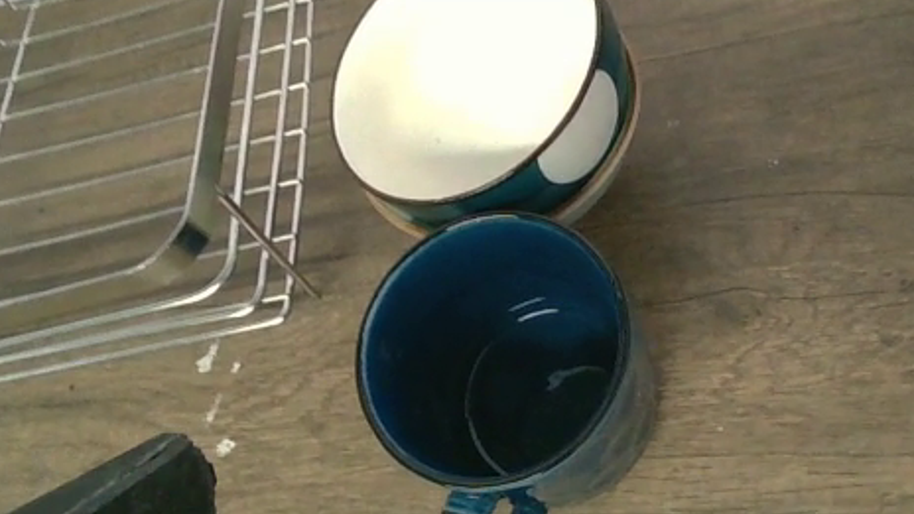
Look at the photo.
Q1. If the rack @ (119, 168) slid sideways at a constant speed, which way, left or right, would get it out of the photo sooner?
A1. left

Q2. Which way must the camera pan, left or right, for the rack @ (119, 168) to leave the frame without ever passing the middle?
A2. right

